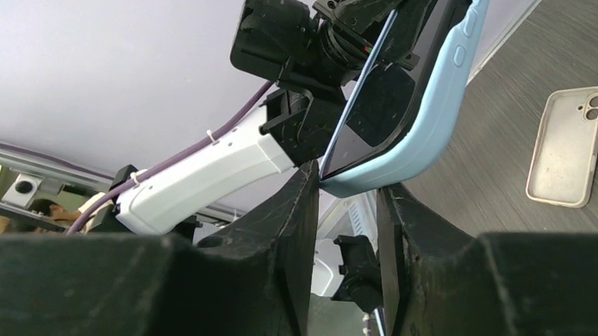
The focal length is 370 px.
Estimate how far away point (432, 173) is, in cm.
65.1
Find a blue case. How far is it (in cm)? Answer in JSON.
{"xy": [402, 163], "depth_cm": 10.3}
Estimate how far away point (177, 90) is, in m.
0.655
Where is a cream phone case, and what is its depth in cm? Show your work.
Location: (575, 111)
Endpoints: (537, 138), (597, 150)
Apparent size = √((597 − 537)² + (150 − 138)²) = 61 px
Real size ≈ 7.7 cm
Distance = focal length × real size / apparent size = 370 × 7.7 / 61 = 46.7 cm
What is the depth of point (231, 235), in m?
0.077
